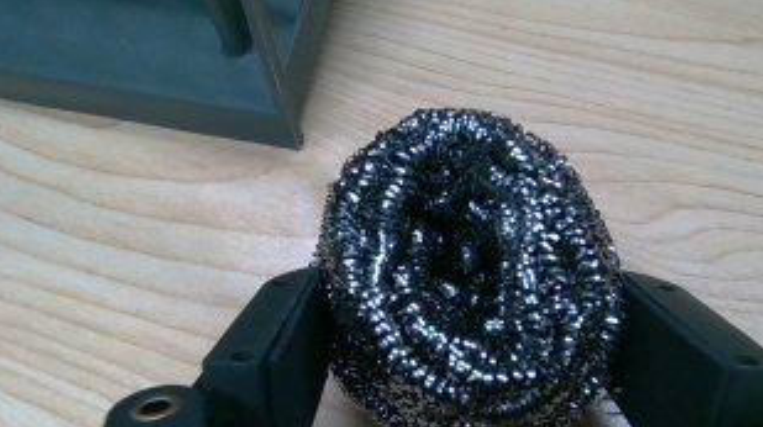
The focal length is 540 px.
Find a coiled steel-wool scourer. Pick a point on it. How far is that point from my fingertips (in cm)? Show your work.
Where the fingertips would meet: at (463, 322), depth ≈ 11.2 cm
Coiled steel-wool scourer: at (467, 257), depth ≈ 8.5 cm
Forward = object depth − fingertip depth = 8.5 − 11.2 = -2.7 cm
Right of the fingertips ≈ -0.1 cm
Down from the fingertips ≈ -1.2 cm
Straight-line distance = √(forward² + right² + down²) = √((-2.7)² + (-0.1)² + (-1.2)²) = 3.0 cm
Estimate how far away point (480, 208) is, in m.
0.085
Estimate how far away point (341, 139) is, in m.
0.152
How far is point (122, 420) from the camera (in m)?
0.063
